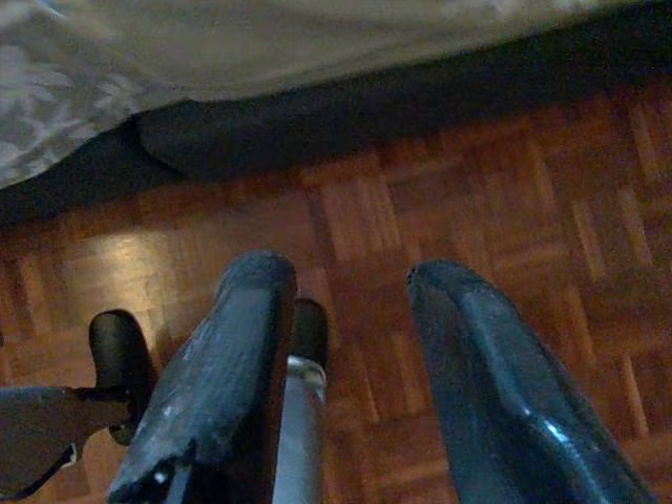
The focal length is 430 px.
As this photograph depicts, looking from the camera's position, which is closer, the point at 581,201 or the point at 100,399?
the point at 100,399

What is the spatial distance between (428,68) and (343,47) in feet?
0.319

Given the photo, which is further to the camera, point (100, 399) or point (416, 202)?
point (416, 202)

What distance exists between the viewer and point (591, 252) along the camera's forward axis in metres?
0.666

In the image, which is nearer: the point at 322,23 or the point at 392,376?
the point at 322,23

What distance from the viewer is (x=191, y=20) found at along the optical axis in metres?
0.299

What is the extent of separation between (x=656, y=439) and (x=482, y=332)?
820 millimetres

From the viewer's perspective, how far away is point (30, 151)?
0.383 metres

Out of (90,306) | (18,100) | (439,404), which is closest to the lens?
(439,404)

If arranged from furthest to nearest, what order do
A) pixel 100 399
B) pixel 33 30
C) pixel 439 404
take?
pixel 100 399, pixel 33 30, pixel 439 404

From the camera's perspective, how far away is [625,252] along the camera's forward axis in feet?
2.183

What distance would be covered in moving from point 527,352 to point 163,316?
2.191 ft

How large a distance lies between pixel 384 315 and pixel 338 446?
216mm

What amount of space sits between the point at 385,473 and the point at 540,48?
0.611m

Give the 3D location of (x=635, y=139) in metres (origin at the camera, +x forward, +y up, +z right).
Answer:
(0.670, 0.172, 0.486)

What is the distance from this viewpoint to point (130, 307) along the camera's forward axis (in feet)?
2.135

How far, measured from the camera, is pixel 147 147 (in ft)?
1.414

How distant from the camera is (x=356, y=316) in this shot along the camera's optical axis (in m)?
0.657

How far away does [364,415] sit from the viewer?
651 mm

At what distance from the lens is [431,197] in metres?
0.668

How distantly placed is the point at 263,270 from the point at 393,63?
1.235 feet

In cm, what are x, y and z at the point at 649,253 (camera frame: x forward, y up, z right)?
(66.5, -1.3, 50.4)

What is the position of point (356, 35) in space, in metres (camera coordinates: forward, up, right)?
(0.353, 0.178, 0.018)
